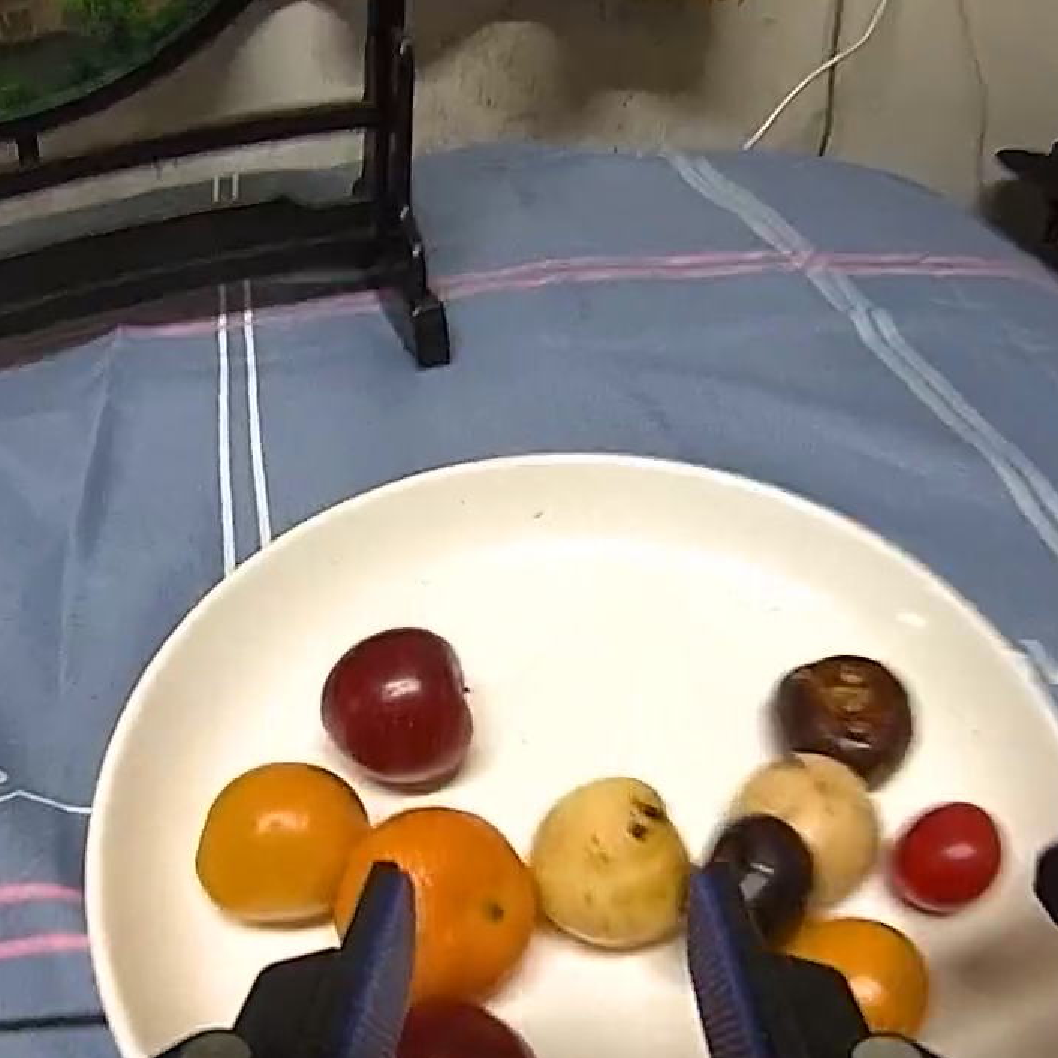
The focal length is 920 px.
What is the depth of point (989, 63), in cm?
102.5
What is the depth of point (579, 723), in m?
0.26
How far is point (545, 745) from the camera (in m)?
0.26
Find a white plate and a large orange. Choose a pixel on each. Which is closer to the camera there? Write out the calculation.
White plate: pixel (624, 609), depth ~ 28.7 cm
Large orange: pixel (475, 900), depth ~ 18.5 cm
Comparison: 18.5 < 28.7
Answer: large orange
